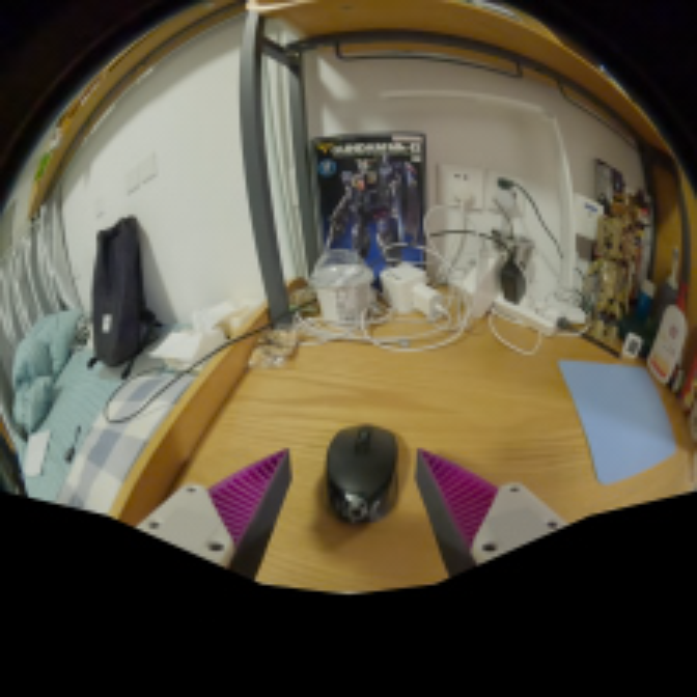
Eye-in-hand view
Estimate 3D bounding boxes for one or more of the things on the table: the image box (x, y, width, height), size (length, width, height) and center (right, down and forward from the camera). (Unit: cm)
black computer mouse: [327, 423, 71, 100]; [8.7, 5.6, 3.8]; [1.1, 10.5, 21.0] cm

